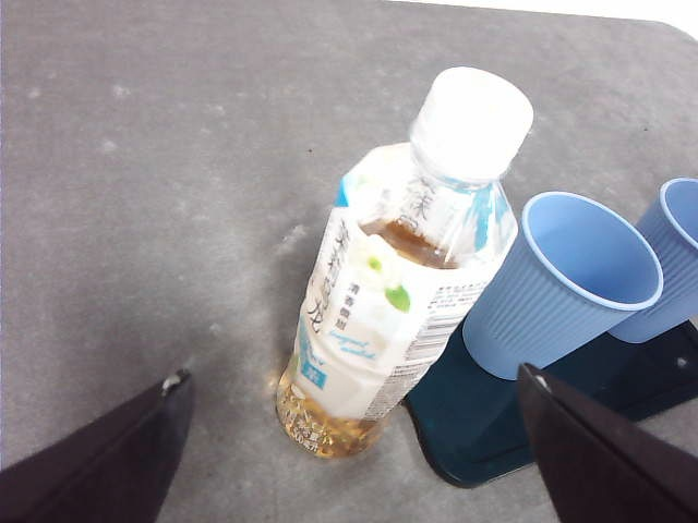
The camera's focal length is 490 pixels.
Operator: Tell me the distance from the viewpoint to the tea bottle. Round it.
Robot: 6 inches
Operator: How far should the jaws open to grab the tea bottle? Round it.
Robot: 2 inches
Operator: What distance is the cups from the camera at? Round it.
Robot: 10 inches
